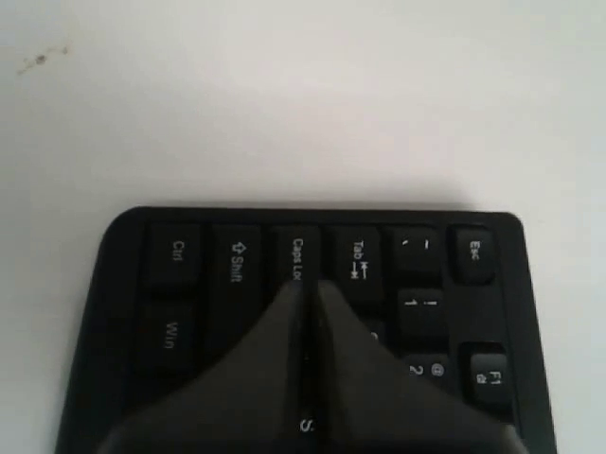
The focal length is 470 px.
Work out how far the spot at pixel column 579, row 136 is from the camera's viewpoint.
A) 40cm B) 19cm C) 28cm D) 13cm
B)
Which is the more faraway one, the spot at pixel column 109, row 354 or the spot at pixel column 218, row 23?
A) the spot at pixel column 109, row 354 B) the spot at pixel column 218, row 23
B)
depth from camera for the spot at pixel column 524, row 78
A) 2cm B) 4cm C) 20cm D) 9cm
C)
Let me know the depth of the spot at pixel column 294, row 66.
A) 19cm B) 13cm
A)
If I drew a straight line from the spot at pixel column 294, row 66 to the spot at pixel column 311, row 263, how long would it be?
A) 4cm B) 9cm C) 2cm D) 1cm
B)
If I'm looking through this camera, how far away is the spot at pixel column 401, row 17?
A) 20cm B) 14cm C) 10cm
A)
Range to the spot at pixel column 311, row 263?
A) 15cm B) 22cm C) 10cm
A)
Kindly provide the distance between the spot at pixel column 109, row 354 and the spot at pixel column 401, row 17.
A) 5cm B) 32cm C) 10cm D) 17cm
D)
